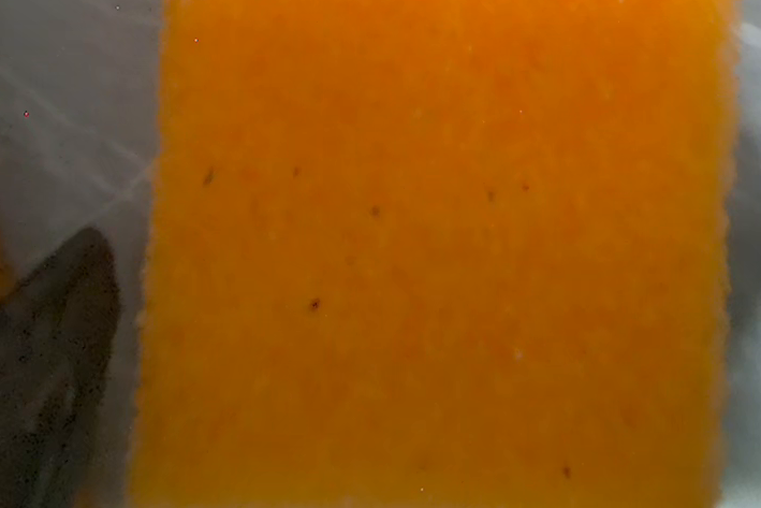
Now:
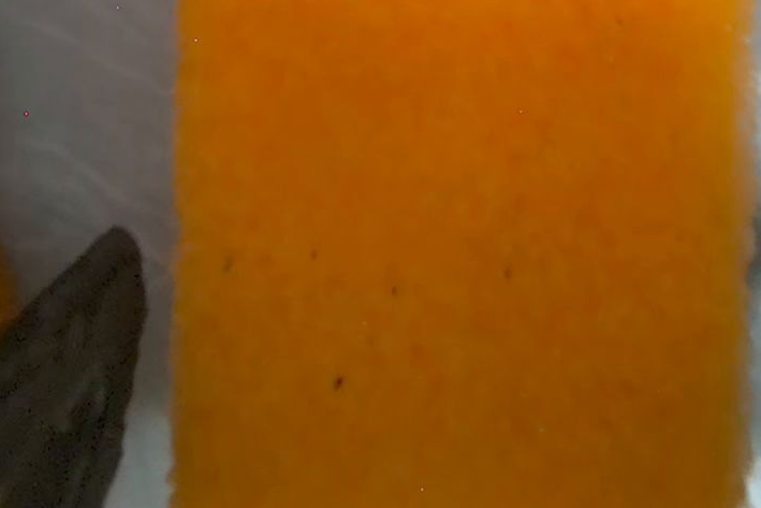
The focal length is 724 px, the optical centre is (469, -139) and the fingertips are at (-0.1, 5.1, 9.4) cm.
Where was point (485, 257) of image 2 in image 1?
[469, 179]
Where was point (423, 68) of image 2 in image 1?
out of view
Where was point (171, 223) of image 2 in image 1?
[140, 140]
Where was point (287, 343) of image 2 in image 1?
[265, 260]
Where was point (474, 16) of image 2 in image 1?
out of view
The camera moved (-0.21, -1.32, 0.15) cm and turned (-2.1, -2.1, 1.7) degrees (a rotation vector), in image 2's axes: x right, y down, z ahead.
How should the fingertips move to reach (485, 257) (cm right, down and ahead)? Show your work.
Match in image 1: (469, 179)
Lens distortion: small
With the camera's turn undone = (469, 179) rotated by (2.1, 2.1, -1.7) degrees = (504, 148)
Disparity in y = 148 − 257 = -109 px
Pixels from centre = 148 − (-139) = 287 px
Depth = (focal length × move down − pixels from centre × move ahead) ÷ disparity = (724 × (-1.32) − 287 × 0.15) ÷ (-109) = (-955.68 − 43.05) ÷ (-109) = -998.73 ÷ (-109) = 9.2 cm
Right of the camera ≈ 0.2 cm
Down from the camera ≈ 4.7 cm
From the fingertips = (right, down, depth) − fingertips = (0.2, 4.7, 9.2) − (-0.1, 5.1, 9.4) = (0.3, -0.4, -0.2) cm
Between the fingers? yes
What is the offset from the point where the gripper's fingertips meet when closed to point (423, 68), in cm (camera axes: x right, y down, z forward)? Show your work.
Match in image 1: out of view, so can't triangulate
Estimated depth ≈ 8.4 cm
Right of the camera ≈ -0.5 cm
Down from the camera ≈ 2.2 cm
From the fingertips = (right, down, depth) − fingertips = (-0.5, 2.2, 8.4) − (-0.1, 5.1, 9.4) = (-0.4, -2.9, -1.0) cm
Between the fingers? no
